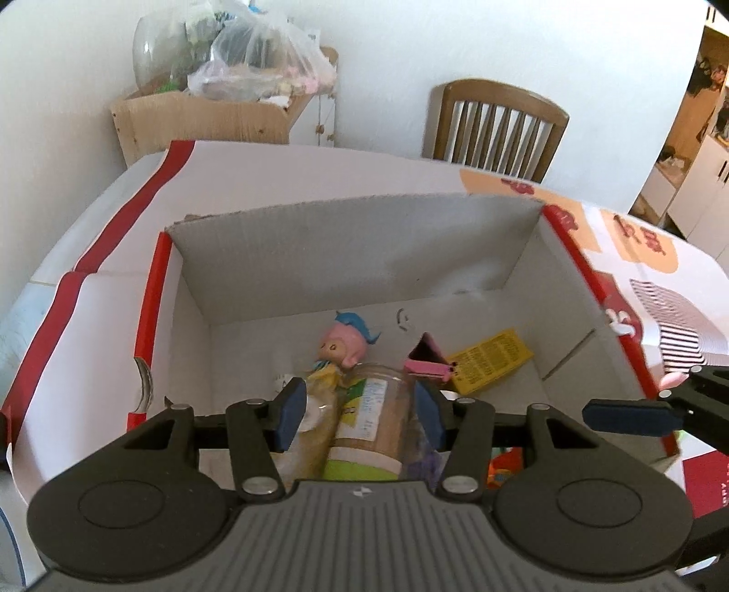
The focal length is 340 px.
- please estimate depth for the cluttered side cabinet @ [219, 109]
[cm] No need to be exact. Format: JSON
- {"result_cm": 43}
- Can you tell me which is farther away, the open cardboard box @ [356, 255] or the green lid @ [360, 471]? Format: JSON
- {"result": "open cardboard box"}
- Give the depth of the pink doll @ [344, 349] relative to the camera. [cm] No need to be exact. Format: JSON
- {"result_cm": 23}
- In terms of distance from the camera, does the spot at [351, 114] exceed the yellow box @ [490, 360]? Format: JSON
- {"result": true}
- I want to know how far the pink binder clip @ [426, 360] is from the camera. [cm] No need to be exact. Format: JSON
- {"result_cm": 22}
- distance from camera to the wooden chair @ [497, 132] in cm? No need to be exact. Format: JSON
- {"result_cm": 97}
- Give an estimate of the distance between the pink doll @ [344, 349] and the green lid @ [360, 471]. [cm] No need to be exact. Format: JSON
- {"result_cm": 9}
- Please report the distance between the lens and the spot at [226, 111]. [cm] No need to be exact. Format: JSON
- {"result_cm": 44}
